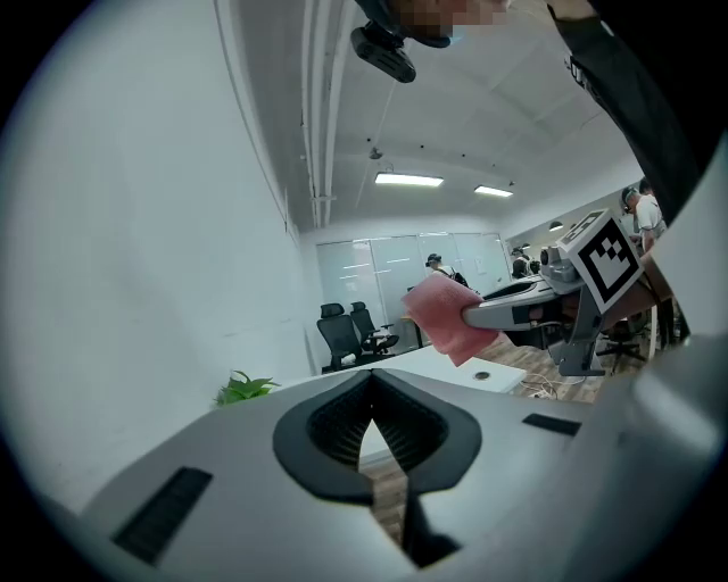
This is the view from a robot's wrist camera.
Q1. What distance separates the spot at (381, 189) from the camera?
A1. 335 cm.

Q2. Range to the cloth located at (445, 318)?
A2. 20 cm.

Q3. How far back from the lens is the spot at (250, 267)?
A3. 78 cm.

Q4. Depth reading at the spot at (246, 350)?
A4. 59 cm.

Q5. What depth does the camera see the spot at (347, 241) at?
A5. 329 cm.

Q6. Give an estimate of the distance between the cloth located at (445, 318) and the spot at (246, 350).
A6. 73 cm.

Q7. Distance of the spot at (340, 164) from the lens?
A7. 256 cm.

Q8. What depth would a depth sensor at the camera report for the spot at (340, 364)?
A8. 167 cm.

